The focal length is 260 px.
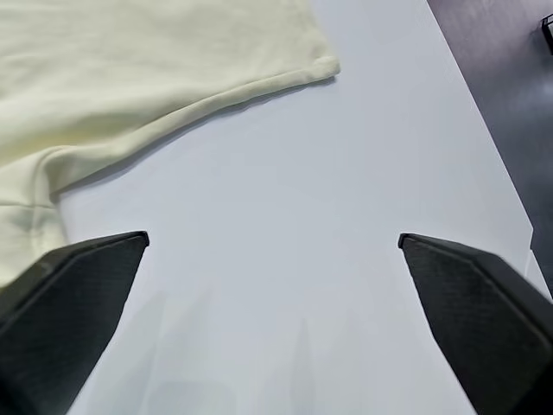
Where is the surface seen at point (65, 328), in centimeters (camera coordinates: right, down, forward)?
(-5.1, 2.5, 6.3)

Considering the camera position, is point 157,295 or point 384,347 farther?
point 384,347

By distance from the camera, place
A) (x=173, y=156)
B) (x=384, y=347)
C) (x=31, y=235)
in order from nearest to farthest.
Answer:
(x=31, y=235)
(x=173, y=156)
(x=384, y=347)

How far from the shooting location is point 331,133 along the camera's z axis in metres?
0.241

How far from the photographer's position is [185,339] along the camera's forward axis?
0.489 feet

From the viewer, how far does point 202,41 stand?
0.190m

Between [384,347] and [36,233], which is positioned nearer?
[36,233]

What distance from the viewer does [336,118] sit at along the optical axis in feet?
0.815

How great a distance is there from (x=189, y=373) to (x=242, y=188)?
4.67 inches

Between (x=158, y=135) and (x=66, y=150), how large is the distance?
48 millimetres

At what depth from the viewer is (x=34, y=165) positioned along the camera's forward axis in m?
0.123

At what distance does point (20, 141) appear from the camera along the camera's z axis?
0.125 metres

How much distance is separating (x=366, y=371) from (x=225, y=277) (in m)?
0.141

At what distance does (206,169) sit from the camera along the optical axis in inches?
6.91

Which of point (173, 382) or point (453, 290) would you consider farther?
point (173, 382)

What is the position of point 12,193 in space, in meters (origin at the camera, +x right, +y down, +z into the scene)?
(-0.120, -0.013, 0.118)

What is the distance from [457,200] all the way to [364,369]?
25.2 cm

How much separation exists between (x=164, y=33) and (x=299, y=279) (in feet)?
0.637

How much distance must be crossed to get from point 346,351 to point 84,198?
202 millimetres

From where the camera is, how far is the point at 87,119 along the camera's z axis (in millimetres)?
142

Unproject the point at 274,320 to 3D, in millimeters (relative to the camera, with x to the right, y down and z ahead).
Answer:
(-1, 67, 179)

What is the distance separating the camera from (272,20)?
0.229 m

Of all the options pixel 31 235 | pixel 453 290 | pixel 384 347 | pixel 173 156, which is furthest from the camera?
pixel 384 347
